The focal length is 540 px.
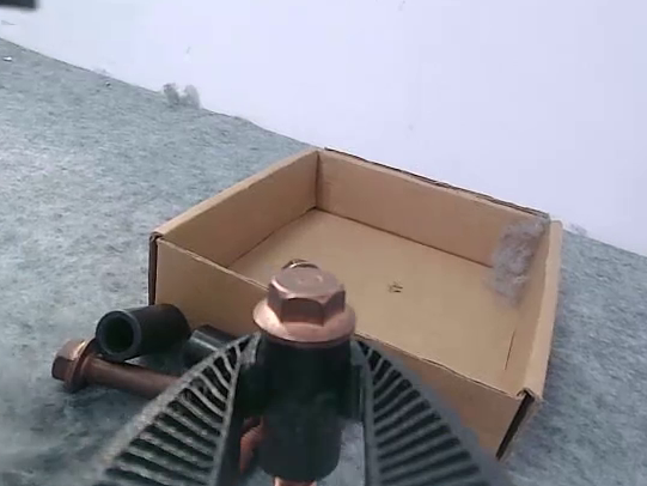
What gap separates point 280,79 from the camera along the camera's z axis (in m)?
0.465

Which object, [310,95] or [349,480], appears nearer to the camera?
[349,480]

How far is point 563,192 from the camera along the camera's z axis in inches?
15.60

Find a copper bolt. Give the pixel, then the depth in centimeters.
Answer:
[305,301], 10.5 centimeters

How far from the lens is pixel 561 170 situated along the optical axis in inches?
15.42

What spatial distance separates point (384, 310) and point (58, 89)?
37.8 centimetres

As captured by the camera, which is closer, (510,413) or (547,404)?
(510,413)

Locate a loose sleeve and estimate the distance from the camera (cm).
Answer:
(141, 333), 19.3 cm

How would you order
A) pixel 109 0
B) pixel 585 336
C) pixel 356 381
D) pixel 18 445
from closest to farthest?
pixel 356 381 < pixel 18 445 < pixel 585 336 < pixel 109 0

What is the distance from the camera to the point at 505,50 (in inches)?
14.98

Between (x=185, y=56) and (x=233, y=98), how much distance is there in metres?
0.060

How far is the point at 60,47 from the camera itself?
0.560 meters

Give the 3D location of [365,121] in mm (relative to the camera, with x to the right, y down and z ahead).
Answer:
(35, -101, 444)

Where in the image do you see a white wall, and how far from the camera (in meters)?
(445,58), 0.400 meters

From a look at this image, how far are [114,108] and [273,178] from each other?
9.46 inches

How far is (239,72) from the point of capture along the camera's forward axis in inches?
18.87

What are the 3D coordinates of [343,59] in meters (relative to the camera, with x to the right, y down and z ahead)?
(0.016, -0.148, 0.434)

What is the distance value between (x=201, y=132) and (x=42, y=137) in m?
0.117

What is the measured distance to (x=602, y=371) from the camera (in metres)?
0.254

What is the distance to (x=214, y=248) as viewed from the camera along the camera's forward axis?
0.849 ft

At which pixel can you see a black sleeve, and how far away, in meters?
[300, 408], 0.111 meters
